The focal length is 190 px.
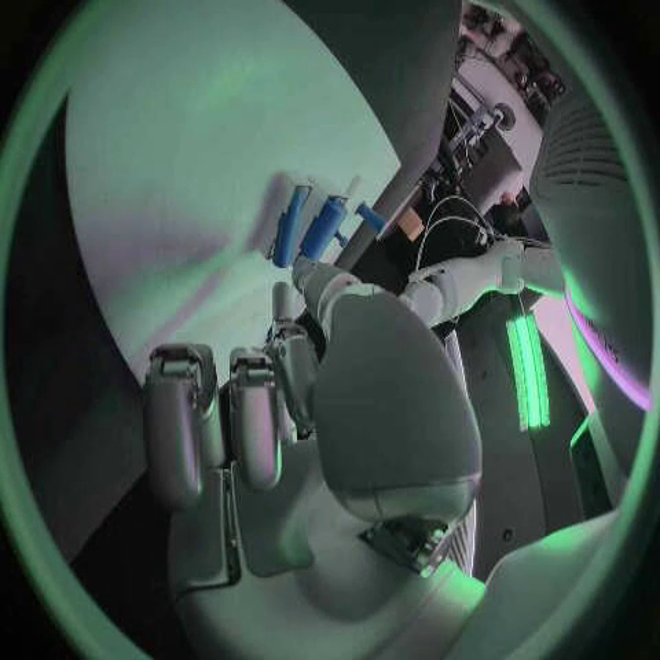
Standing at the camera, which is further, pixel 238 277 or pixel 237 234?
pixel 238 277

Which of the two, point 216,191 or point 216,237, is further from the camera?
point 216,237

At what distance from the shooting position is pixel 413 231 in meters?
1.94

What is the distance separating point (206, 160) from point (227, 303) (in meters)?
0.12

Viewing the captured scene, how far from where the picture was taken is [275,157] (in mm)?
87

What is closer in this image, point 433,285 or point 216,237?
point 216,237

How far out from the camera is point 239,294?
16.7 centimetres

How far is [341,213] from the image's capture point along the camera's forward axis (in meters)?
0.14

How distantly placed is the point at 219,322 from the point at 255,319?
0.08 metres

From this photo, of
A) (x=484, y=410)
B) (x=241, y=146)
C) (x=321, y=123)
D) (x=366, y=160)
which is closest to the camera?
(x=241, y=146)

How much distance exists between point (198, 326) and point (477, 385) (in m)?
2.95

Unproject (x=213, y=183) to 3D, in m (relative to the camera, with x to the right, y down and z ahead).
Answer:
(-0.053, -0.056, 0.069)

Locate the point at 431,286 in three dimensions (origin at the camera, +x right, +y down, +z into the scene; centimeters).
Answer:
(22.9, -7.4, 35.9)

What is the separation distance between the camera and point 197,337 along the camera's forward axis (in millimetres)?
146

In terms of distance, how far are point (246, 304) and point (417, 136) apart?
1.104 ft

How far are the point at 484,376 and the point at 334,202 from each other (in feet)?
9.37

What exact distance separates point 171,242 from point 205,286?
0.159 feet

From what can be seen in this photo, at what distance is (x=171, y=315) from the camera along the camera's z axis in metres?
0.10

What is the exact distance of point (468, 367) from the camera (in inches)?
91.69

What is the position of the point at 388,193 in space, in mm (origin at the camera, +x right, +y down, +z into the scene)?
(137, -237, 348)

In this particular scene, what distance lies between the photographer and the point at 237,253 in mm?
122

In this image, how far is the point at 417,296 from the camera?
359mm

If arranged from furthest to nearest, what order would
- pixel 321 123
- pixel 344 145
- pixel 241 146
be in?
pixel 344 145 → pixel 321 123 → pixel 241 146
